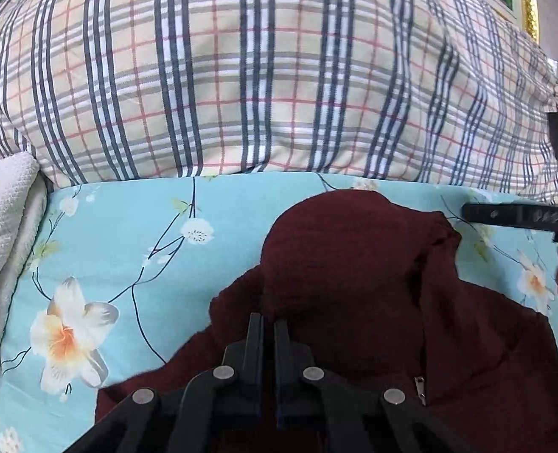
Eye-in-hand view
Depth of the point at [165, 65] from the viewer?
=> roughly 205 millimeters
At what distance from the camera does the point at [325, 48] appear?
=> roughly 217 millimeters
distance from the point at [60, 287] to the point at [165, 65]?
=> roughly 239 millimeters
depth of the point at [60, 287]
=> roughly 181 millimeters
